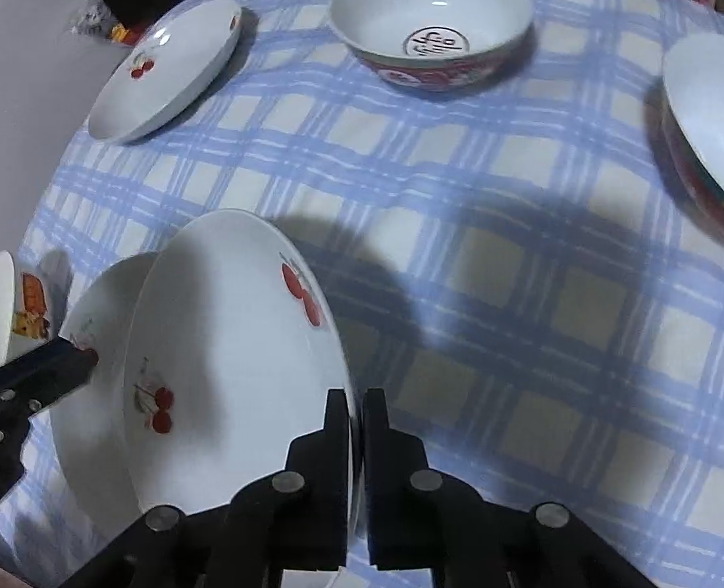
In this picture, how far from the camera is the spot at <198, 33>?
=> Looks like 13.2 in.
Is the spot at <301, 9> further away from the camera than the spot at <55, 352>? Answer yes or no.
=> Yes.
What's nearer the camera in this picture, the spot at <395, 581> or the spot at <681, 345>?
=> Looks like the spot at <681, 345>.
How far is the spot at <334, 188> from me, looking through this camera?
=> Estimated at 8.3 in.
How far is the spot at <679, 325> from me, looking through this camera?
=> It's 5.3 in away.
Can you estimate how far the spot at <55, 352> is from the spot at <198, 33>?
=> I'd say 13.9 in.
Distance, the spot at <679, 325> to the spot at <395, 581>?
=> Looks like 6.7 in.
